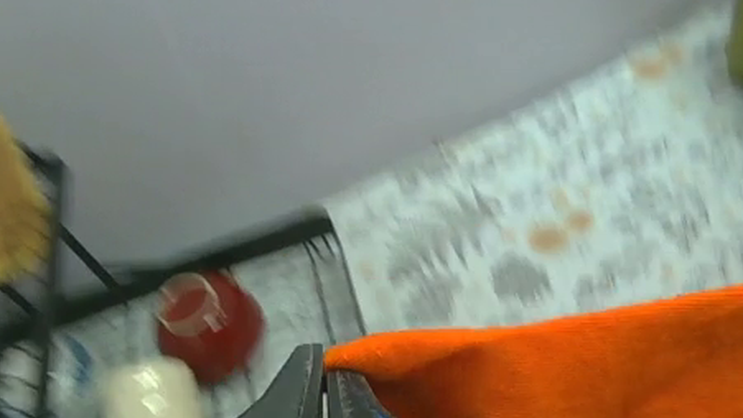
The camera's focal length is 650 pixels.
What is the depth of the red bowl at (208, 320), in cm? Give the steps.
Actual span ≈ 11.0 cm
Edges: (161, 287), (250, 356)
Apparent span = √((250 - 161)² + (356 - 287)²) = 113 px
Distance = focal length × actual span / apparent span = 650 × 11.0 / 113 = 63.3 cm
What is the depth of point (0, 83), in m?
0.561
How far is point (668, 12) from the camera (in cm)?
81.0
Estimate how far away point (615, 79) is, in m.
0.783
